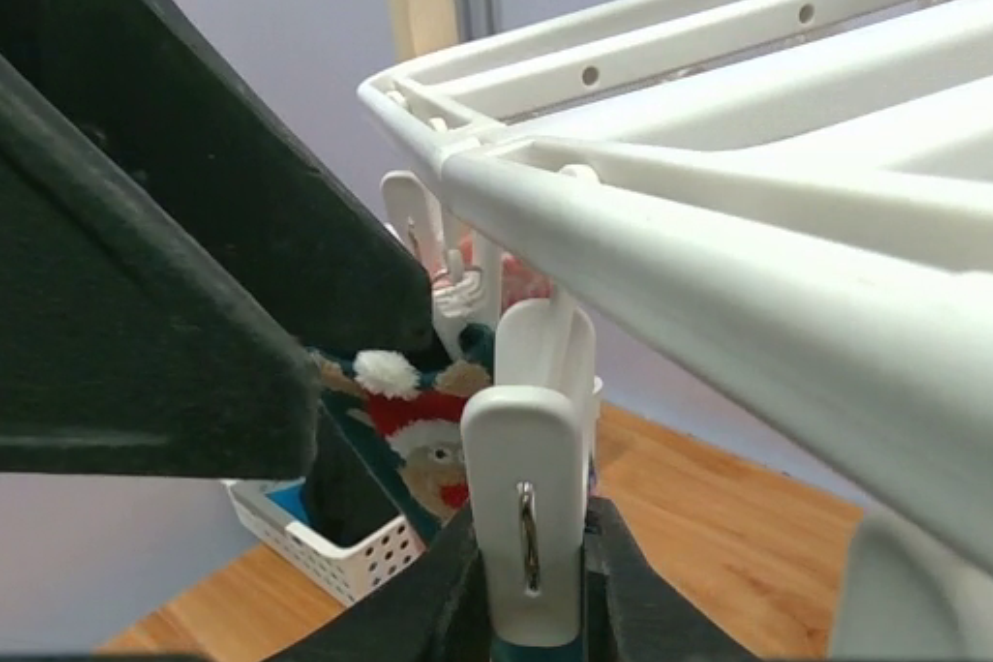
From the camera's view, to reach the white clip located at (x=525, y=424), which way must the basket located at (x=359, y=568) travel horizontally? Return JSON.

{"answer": "right"}

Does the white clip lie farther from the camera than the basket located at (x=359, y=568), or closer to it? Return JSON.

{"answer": "closer"}

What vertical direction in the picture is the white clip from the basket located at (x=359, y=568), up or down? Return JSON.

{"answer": "up"}

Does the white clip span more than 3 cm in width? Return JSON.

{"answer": false}

